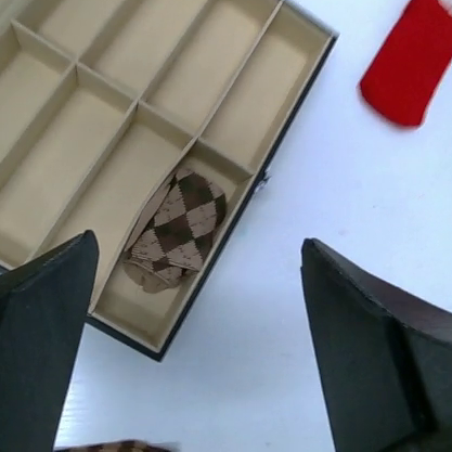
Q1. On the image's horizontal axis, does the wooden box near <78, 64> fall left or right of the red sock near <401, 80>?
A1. Left

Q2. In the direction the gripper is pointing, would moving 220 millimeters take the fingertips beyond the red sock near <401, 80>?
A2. No

